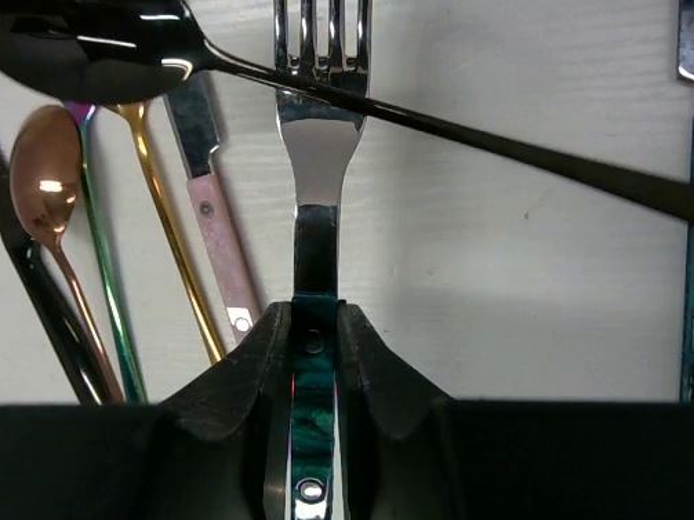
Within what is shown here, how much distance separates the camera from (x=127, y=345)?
0.765 ft

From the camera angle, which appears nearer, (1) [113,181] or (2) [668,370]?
(2) [668,370]

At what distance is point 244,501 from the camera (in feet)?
0.21

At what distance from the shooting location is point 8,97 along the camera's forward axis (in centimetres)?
21.3

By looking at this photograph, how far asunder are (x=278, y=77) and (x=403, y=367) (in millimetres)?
78

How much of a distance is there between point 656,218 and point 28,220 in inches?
8.87

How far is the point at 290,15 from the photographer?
133 millimetres

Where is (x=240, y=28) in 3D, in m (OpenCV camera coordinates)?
(-0.036, -0.078, 0.178)

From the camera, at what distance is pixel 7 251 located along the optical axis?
233 mm

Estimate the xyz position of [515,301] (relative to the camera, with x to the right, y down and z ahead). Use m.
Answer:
(0.054, 0.013, 0.181)

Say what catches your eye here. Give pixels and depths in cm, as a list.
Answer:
- spoon [86, 15]: 12.2 cm
- fork [319, 157]: 13.5 cm

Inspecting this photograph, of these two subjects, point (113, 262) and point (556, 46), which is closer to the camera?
point (556, 46)

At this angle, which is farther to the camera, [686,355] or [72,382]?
[72,382]

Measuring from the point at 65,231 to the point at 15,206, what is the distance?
0.071 feet

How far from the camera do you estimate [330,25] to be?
0.432 feet

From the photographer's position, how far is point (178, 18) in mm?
131

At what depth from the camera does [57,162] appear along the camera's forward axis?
203 millimetres

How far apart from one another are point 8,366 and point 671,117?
296 mm
